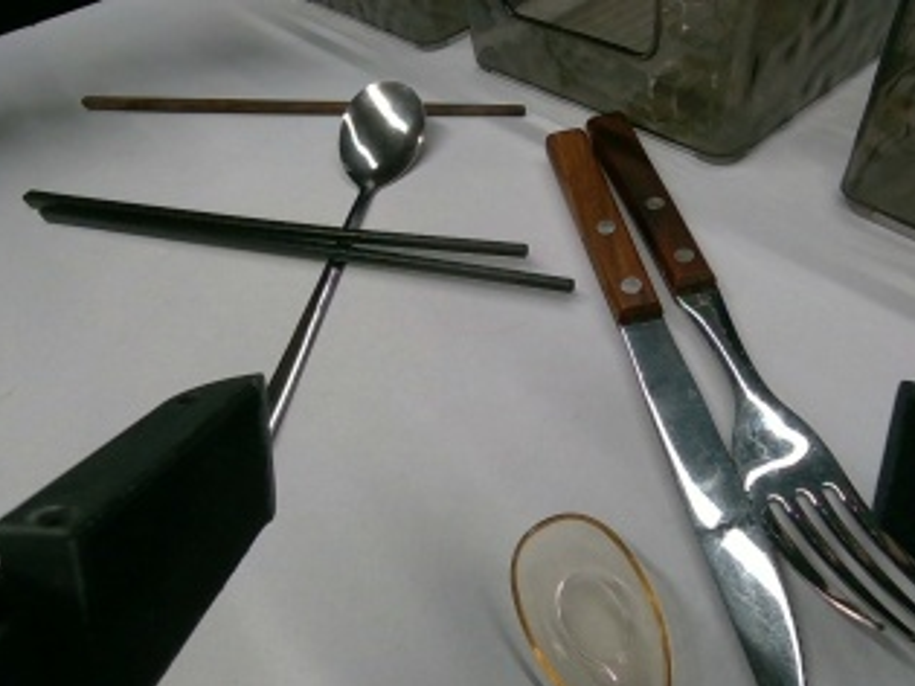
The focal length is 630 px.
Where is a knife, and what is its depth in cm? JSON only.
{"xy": [733, 539], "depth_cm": 13.6}
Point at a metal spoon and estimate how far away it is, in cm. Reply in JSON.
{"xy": [387, 117], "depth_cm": 25.4}
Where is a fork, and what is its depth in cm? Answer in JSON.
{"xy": [806, 498], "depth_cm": 14.0}
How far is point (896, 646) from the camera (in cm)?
12.0
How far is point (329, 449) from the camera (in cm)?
17.1
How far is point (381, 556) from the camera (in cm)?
14.8
